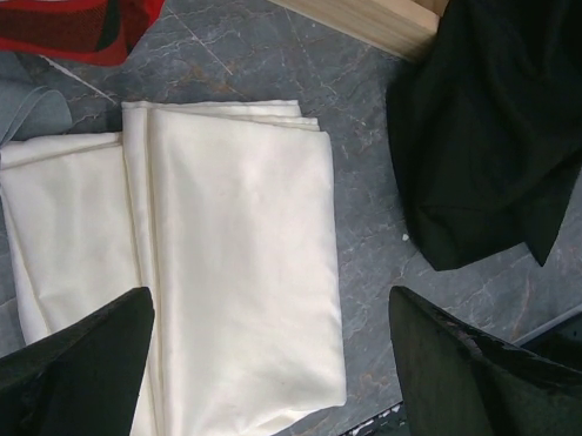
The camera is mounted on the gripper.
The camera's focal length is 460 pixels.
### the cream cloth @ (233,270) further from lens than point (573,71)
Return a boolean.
False

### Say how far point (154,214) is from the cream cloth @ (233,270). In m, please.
Around 0.067 meters, point to point.

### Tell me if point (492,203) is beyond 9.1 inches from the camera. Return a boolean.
True

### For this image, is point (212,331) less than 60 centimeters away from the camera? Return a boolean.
True

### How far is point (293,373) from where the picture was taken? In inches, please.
Its depth is about 13.5 inches.

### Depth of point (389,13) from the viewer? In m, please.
Its depth is about 0.362 meters.

